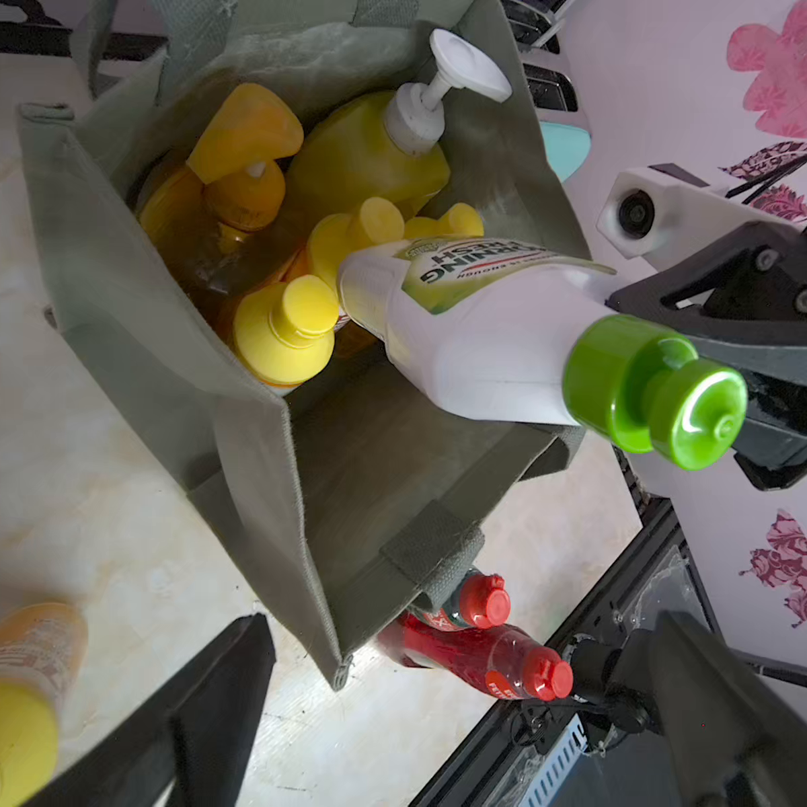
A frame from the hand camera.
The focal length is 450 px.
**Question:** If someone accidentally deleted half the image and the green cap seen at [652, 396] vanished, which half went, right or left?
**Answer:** Right

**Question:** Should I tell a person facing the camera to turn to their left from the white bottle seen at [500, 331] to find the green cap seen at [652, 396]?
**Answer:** Yes

